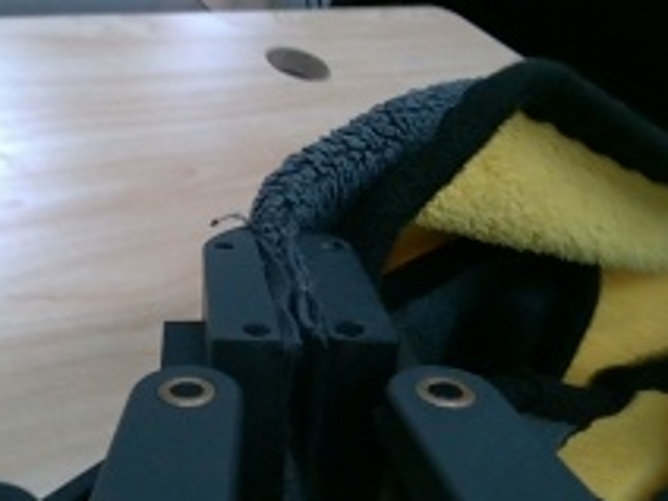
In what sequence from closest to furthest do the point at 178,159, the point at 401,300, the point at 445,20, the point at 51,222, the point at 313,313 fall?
the point at 313,313
the point at 401,300
the point at 51,222
the point at 178,159
the point at 445,20

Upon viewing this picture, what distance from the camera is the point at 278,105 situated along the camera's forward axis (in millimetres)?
453

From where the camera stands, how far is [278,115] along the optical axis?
17.47 inches

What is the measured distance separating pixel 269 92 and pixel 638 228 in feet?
1.035

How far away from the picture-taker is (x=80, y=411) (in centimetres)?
23.3

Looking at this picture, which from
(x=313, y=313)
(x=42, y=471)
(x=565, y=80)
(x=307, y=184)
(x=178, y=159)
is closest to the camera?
(x=313, y=313)

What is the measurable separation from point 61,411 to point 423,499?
197mm

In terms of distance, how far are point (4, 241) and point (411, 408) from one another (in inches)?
10.18

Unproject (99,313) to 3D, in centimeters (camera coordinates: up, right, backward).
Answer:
(-2.6, -9.6, -27.0)

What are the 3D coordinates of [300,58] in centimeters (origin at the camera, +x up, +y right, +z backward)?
(14.3, -2.7, -51.9)

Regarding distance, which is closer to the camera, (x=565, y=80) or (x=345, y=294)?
(x=345, y=294)

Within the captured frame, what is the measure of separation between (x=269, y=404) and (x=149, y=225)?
0.253 m

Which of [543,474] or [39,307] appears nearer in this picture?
[543,474]

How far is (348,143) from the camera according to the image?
0.462 ft

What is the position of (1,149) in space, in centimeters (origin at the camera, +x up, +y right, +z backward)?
(5.2, -16.8, -32.6)

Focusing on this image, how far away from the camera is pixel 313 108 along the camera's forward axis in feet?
1.529

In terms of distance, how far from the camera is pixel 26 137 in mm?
340

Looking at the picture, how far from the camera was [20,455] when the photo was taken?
212 millimetres

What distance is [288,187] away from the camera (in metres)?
0.127

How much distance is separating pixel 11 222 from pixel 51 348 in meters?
0.075

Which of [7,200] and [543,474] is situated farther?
[7,200]

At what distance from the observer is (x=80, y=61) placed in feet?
1.365
